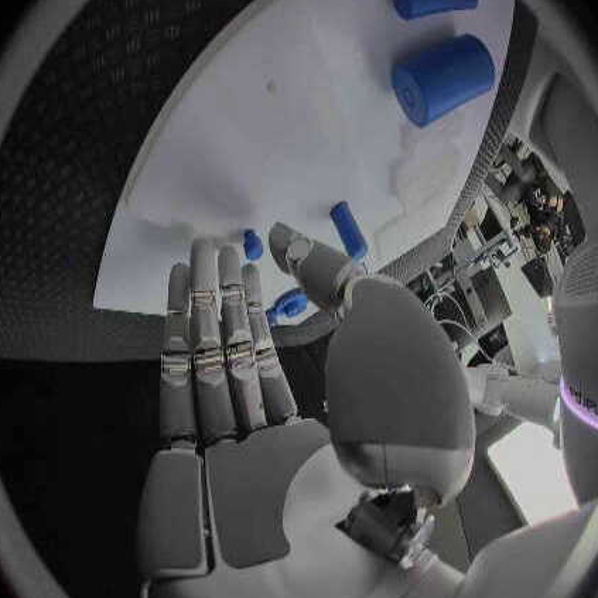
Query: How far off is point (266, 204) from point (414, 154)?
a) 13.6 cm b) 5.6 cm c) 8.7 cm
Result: a
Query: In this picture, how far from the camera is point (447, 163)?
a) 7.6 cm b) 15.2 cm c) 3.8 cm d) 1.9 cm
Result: b
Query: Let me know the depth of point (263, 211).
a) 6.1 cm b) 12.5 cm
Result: b
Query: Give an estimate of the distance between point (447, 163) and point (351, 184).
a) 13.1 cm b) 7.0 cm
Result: a
